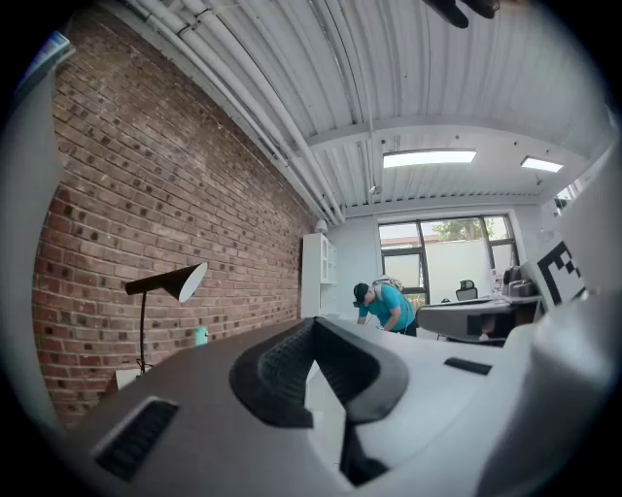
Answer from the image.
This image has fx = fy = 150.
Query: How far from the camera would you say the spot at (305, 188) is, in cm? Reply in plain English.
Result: The camera sees the spot at (305, 188) at a depth of 193.9 cm.
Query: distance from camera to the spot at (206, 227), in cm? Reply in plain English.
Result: The distance between the lens and the spot at (206, 227) is 79.0 cm.
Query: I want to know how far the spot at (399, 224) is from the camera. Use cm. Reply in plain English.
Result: The spot at (399, 224) sits 315.0 cm from the camera.
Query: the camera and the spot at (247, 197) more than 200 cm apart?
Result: nope
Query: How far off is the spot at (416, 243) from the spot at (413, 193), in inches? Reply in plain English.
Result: Going straight from the spot at (413, 193) to the spot at (416, 243) covers 43.6 in.
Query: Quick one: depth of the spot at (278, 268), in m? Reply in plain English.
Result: Along the camera's viewing axis, the spot at (278, 268) is 1.522 m out.
